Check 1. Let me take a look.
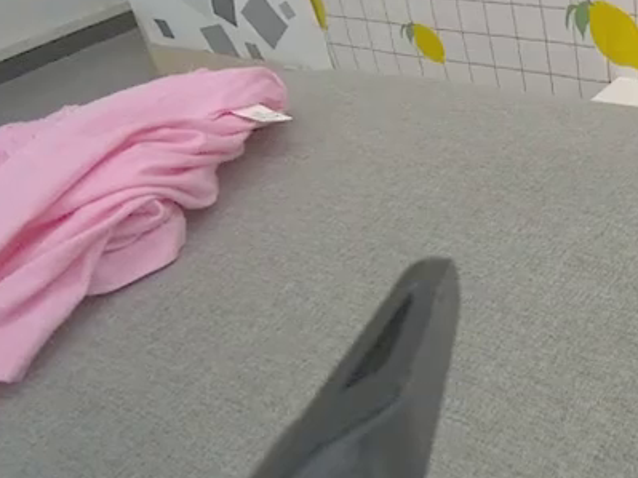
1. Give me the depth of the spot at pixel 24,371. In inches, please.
Its depth is about 15.3 inches.
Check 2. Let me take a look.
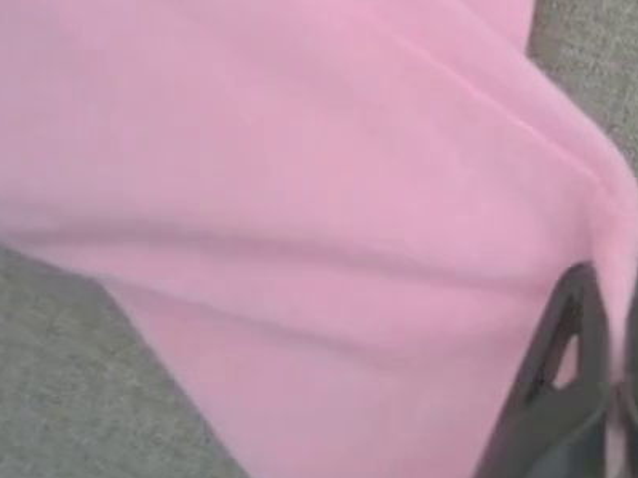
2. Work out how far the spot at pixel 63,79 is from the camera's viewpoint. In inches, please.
6.0 inches.
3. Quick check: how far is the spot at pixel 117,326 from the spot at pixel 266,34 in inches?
Approximately 2.1 inches.
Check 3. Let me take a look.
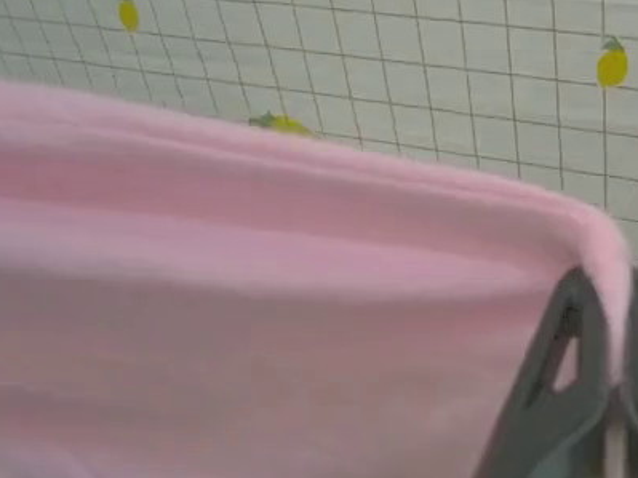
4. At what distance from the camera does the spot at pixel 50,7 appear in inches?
Around 43.1 inches.
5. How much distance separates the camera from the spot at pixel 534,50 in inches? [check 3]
Roughly 28.9 inches from the viewpoint.
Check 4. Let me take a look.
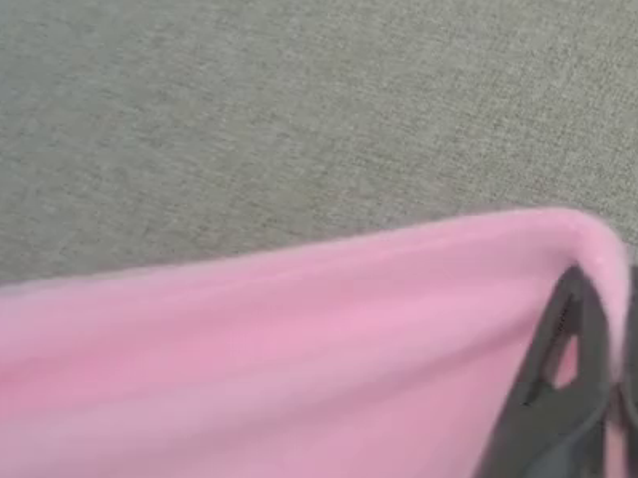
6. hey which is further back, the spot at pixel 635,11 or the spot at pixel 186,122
The spot at pixel 186,122.
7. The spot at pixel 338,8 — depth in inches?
The depth is 8.6 inches.
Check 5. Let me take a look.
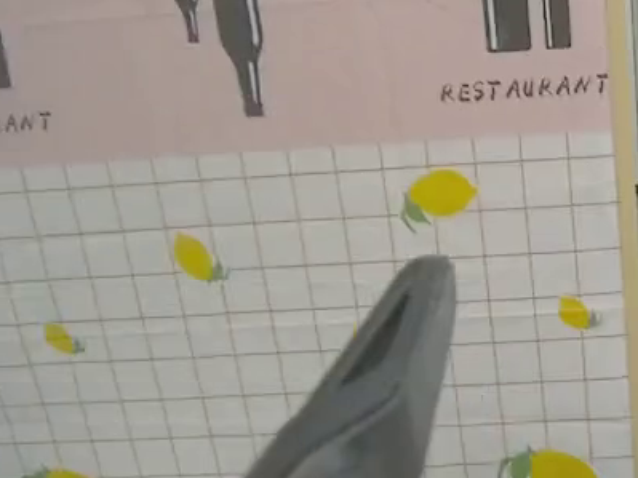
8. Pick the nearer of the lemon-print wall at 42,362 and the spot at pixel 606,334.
Going with the spot at pixel 606,334.
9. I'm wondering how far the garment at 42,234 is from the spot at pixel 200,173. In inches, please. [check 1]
Straight line: 3.3 inches.
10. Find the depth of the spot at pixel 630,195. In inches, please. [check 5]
29.9 inches or so.
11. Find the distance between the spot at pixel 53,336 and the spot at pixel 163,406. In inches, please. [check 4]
They're about 1.0 inches apart.
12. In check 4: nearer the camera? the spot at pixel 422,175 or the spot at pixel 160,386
The spot at pixel 160,386.
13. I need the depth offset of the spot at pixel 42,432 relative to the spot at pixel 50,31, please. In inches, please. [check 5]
by 6.1 inches
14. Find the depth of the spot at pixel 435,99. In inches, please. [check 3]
Looks like 32.9 inches.
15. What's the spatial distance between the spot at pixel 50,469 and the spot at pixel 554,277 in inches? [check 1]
roughly 8.0 inches
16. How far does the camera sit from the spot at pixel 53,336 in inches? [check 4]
It's roughly 6.4 inches from the lens.
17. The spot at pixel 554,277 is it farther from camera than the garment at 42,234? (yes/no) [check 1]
no
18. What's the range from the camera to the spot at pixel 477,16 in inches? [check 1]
Somewhere near 44.8 inches.
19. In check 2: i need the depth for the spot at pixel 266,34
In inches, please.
I'd estimate 5.3 inches.
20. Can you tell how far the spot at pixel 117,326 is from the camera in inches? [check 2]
The camera is 5.8 inches from the spot at pixel 117,326.
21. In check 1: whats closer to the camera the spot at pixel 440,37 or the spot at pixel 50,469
Pretty sure it's the spot at pixel 50,469.
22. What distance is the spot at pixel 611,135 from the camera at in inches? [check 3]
28.7 inches from the camera.
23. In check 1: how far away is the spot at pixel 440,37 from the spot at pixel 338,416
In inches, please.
46.8 inches
